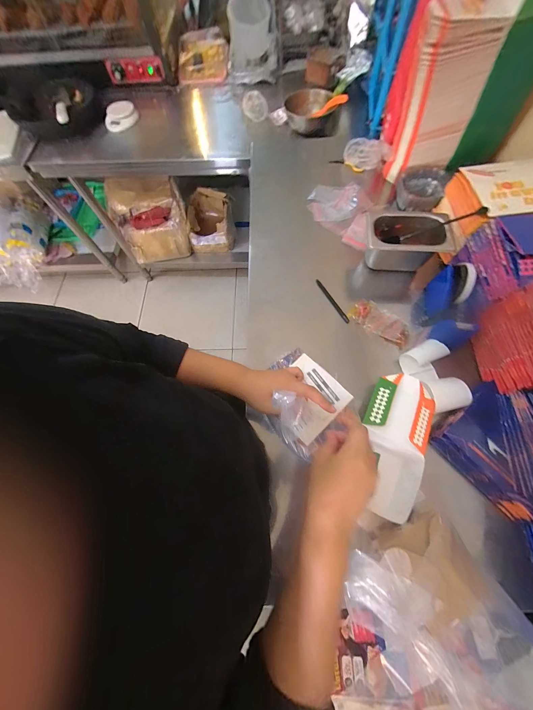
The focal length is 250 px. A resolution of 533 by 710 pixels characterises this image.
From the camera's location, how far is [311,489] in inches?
10.93

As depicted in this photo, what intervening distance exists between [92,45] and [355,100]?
3.651 ft

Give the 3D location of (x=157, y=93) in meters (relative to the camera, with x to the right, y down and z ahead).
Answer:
(-0.486, -1.159, 1.116)

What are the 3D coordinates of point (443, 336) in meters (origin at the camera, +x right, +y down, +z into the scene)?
(0.355, -0.038, 0.505)

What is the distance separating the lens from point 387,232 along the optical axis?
59.1 centimetres

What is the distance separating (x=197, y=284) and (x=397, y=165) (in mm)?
1404

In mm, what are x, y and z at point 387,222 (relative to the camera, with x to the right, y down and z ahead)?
(275, -301, 570)

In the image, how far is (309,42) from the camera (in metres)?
1.024

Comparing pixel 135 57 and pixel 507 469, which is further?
pixel 135 57

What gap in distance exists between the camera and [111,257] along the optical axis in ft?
5.382

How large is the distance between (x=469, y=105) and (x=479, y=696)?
3.432ft

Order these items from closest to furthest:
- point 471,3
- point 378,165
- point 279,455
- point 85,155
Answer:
1. point 471,3
2. point 378,165
3. point 279,455
4. point 85,155

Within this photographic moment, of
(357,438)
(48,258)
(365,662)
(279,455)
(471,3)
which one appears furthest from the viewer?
(48,258)

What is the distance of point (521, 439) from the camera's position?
42.5 centimetres

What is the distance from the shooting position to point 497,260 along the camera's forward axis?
18.72 inches

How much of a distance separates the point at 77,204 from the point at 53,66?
0.811 metres

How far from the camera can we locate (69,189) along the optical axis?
1883 millimetres

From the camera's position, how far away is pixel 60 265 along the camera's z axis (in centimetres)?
162.1

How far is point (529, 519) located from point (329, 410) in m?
0.371

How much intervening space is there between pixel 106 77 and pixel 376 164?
50.95 inches

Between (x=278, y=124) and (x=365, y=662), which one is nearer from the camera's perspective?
(x=365, y=662)

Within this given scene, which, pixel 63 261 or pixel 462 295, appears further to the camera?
pixel 63 261

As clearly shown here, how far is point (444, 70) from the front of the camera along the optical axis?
19.84 inches
